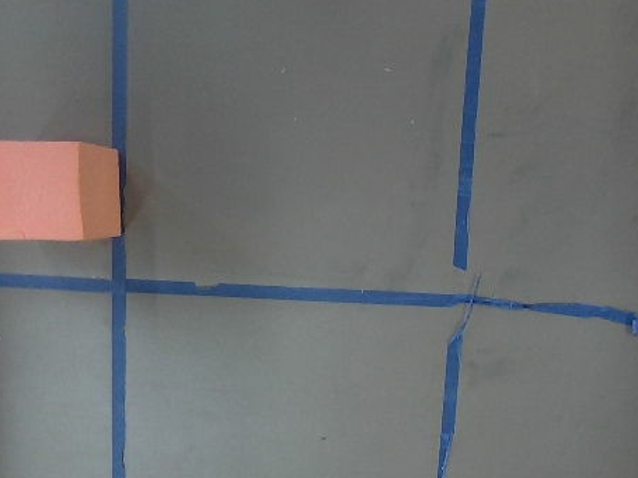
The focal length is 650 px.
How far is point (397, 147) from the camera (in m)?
0.460
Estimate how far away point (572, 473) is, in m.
0.498
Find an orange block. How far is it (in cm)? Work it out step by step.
Position in the image: (52, 191)
Endpoints: (51, 142), (51, 239)
Span in the image = 239 − 142 = 97 px
Real span ≈ 5.9 cm
Depth = focal length × real span ÷ span in the image = 650 × 5.9 ÷ 97 = 39.5 cm
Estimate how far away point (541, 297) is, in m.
0.478
